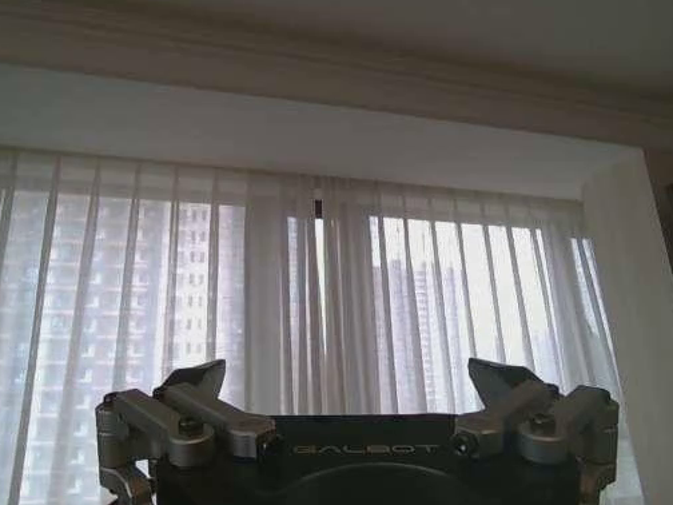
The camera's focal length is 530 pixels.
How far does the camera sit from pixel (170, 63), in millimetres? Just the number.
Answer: 1873
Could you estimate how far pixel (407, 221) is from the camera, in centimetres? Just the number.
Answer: 302.7
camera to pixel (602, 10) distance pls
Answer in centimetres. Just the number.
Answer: 192.6
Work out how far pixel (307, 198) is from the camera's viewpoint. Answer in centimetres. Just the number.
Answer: 286.6
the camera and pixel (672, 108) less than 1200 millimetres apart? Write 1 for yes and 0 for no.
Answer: 0
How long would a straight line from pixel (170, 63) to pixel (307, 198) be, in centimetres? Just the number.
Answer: 115.5
